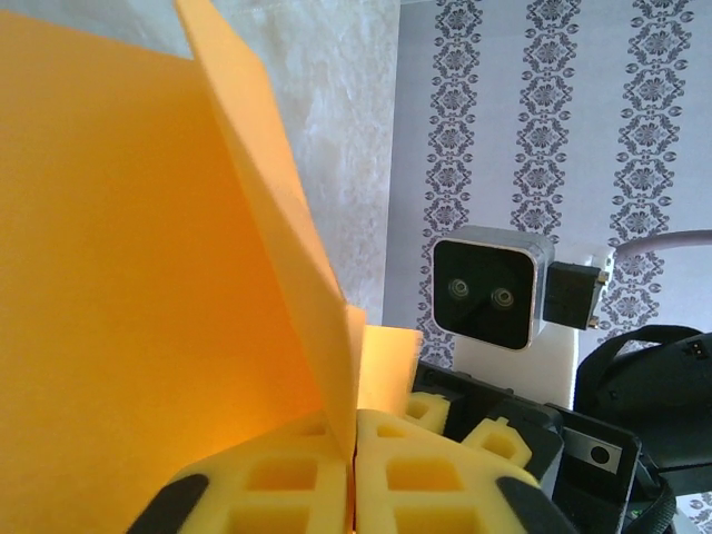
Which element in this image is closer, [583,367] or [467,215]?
[583,367]

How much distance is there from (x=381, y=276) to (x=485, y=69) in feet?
1.147

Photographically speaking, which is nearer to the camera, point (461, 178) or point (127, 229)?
point (127, 229)

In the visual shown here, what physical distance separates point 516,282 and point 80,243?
0.144m

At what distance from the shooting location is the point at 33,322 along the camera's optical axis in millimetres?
122

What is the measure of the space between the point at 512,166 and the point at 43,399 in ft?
2.130

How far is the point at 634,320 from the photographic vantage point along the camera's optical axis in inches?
23.83

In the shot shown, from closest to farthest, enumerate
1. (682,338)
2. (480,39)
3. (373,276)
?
1. (682,338)
2. (373,276)
3. (480,39)

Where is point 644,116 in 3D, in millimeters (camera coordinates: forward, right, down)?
(587, 402, -210)

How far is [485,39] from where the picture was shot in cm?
65.1

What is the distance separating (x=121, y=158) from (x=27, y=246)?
0.038 meters

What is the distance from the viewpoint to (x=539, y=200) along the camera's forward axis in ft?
2.095

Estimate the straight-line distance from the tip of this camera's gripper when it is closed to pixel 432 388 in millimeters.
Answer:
91

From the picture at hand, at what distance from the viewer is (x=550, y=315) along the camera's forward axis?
0.162m

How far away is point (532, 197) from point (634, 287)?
0.614ft

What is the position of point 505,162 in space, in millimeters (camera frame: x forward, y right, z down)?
(650, 234, -161)

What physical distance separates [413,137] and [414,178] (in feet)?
0.213

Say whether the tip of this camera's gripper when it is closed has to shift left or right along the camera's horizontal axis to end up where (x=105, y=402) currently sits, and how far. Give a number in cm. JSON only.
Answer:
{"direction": "left", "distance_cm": 7.4}

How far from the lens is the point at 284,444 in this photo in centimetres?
7.4

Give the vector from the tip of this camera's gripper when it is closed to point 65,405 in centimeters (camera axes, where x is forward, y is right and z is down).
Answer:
(3.1, -8.2, 0.4)

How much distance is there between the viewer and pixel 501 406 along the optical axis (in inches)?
6.18

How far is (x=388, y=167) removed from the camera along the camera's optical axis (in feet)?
2.041

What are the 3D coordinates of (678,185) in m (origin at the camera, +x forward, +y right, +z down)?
(0.578, 0.440, -0.114)

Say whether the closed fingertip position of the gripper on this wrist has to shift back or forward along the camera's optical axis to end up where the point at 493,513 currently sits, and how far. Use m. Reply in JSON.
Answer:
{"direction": "back", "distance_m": 0.038}

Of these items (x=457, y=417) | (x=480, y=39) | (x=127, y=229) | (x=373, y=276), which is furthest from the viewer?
(x=480, y=39)

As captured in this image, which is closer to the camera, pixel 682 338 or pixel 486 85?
pixel 682 338

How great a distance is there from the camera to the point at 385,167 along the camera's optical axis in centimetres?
61.0
